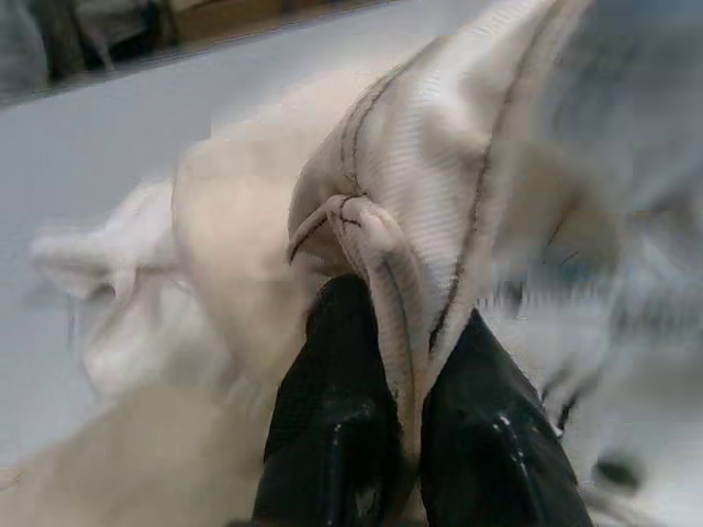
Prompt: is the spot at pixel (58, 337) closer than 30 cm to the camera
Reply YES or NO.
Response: YES

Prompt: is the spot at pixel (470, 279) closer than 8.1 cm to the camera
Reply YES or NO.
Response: YES

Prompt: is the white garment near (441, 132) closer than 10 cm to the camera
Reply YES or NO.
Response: YES

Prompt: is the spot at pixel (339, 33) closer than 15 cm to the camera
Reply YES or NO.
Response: NO

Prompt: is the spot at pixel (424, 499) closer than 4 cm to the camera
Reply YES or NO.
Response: NO

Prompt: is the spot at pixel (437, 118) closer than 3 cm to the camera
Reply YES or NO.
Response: NO

